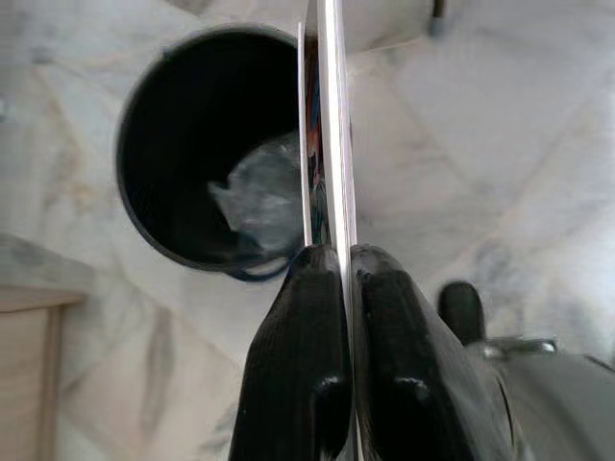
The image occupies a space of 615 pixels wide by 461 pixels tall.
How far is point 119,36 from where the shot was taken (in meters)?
0.872

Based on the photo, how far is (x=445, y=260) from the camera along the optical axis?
681 mm

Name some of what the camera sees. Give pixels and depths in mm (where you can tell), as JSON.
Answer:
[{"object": "black rubbish bin", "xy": [183, 143]}, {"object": "thin flat white sheet", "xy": [332, 115], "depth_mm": 103}]

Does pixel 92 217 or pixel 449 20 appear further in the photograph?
pixel 92 217

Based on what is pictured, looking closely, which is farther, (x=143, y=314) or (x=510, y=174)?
(x=143, y=314)

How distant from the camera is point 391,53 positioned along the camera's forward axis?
2.416 ft

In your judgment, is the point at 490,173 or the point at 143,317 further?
the point at 143,317

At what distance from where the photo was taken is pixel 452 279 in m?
0.675

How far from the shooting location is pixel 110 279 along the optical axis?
834 millimetres

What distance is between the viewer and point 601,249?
635 mm

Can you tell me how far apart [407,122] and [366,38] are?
186 millimetres

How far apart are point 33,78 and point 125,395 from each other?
2.470 feet

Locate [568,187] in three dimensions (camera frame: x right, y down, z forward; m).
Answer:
(0.436, -0.073, 0.655)

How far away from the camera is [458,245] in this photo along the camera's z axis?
679 millimetres

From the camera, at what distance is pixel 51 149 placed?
885 millimetres

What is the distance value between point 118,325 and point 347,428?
88.0cm

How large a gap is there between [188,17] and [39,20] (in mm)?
372

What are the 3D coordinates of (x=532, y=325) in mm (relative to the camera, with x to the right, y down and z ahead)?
(368, 157, 642)
